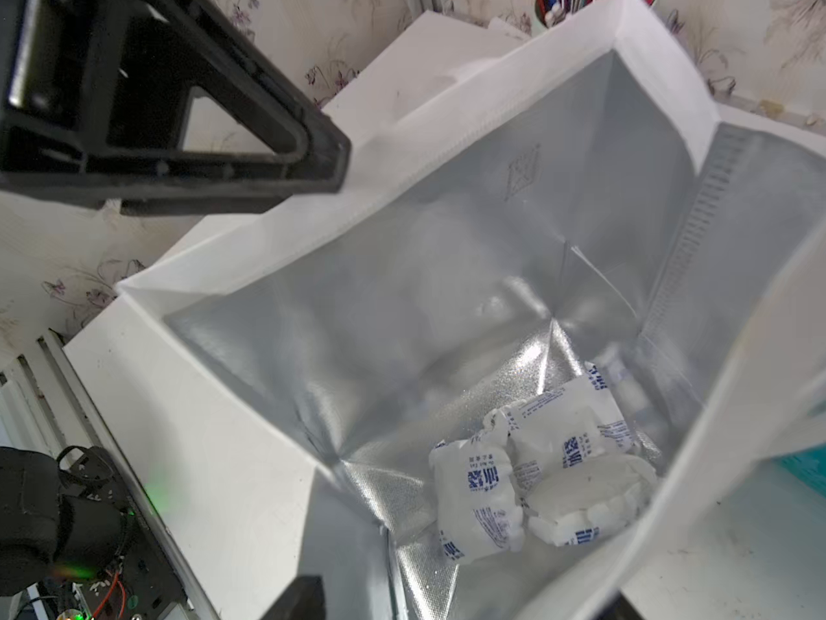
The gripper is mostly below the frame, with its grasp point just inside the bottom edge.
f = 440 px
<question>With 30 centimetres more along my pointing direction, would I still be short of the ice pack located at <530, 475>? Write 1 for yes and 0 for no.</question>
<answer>0</answer>
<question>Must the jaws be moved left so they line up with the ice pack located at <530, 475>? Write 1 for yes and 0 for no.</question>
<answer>0</answer>
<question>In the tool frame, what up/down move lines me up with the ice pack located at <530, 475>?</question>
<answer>14.8 centimetres down</answer>
